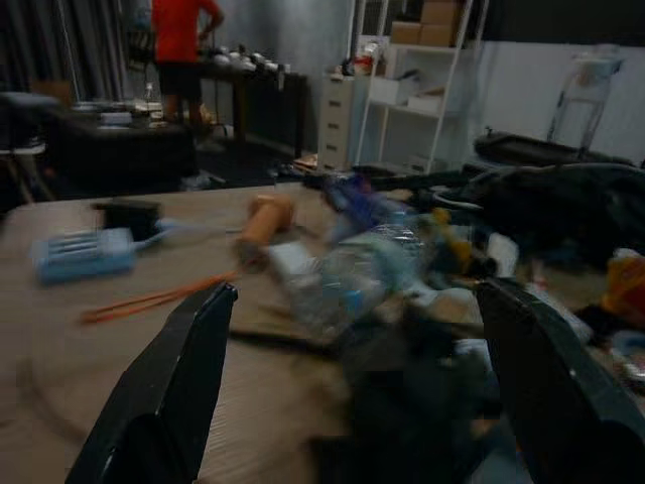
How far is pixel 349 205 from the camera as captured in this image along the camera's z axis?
1.541 feet

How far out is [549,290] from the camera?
17.44 inches

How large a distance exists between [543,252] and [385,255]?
0.276m

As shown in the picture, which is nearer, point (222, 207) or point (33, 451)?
point (33, 451)

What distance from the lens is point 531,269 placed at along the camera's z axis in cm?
47.1

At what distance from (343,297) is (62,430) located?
0.649 ft

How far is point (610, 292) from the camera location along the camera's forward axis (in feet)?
1.286

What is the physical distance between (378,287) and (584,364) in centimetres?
24.8

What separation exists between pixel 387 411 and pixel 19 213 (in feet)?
1.782

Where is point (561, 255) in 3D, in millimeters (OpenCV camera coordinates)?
(286, 17, 496)

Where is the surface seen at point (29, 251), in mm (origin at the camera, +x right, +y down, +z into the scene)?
(-316, 10, 434)

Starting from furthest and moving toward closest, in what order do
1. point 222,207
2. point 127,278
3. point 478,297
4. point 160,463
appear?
point 222,207
point 127,278
point 478,297
point 160,463

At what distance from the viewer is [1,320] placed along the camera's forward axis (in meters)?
0.334

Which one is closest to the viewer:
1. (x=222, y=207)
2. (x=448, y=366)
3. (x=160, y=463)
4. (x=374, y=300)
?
(x=160, y=463)

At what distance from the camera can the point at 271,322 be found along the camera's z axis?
1.150 feet

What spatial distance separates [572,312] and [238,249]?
1.143ft

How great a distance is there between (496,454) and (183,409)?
18.3cm

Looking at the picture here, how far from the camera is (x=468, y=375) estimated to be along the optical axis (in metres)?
0.226

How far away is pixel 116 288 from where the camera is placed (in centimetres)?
38.8

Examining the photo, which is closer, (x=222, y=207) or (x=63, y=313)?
(x=63, y=313)

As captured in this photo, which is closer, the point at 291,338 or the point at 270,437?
the point at 270,437

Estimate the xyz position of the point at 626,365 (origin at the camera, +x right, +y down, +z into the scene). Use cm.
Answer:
(24.0, 9.9, 32.7)

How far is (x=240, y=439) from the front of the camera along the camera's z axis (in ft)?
0.821
